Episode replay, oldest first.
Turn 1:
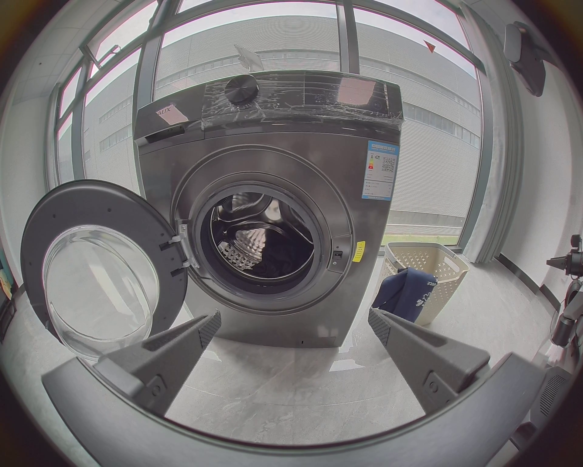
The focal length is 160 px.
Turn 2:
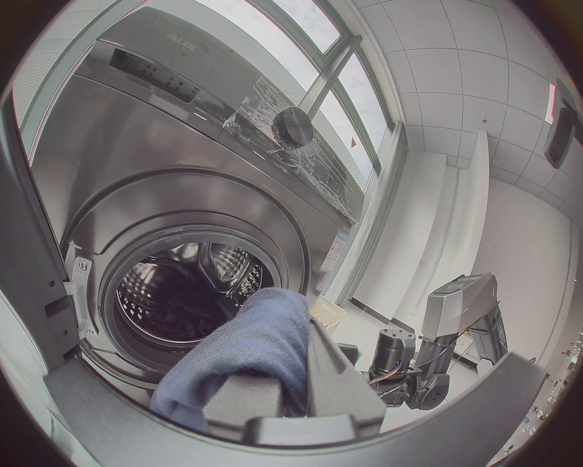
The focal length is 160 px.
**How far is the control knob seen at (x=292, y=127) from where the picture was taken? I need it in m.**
0.192 meters

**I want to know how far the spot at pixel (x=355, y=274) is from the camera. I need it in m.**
2.001 meters

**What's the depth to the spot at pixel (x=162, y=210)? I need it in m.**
0.148 meters

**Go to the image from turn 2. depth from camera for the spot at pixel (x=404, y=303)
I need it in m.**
2.030 meters

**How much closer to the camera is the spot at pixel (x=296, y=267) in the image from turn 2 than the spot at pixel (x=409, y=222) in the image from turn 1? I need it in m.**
0.800 meters

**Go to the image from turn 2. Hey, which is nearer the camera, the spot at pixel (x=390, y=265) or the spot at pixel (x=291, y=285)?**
The spot at pixel (x=291, y=285)

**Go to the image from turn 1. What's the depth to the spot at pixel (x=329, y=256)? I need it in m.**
0.361 meters

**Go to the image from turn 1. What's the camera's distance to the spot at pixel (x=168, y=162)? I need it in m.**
0.277 meters

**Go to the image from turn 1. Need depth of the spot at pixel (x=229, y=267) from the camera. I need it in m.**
0.472 meters

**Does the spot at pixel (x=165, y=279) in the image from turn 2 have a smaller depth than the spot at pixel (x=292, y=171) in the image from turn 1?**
No

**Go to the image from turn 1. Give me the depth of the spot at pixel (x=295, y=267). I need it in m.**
0.504 meters

